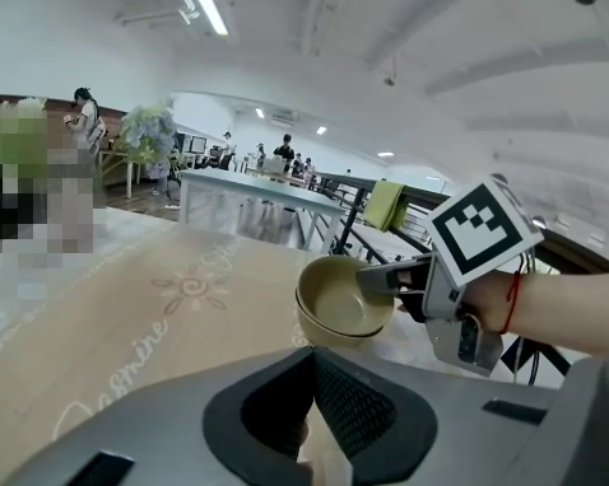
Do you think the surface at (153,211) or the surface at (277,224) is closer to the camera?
the surface at (153,211)
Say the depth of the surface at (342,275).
approximately 0.256 m
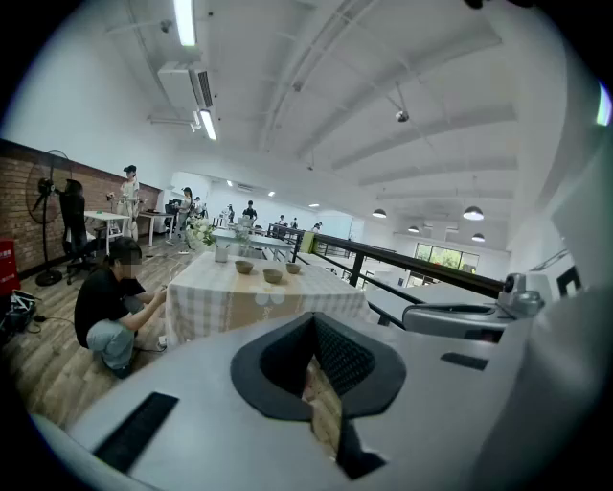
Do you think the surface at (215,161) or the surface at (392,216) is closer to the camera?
the surface at (215,161)
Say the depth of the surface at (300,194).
approximately 4.733 m
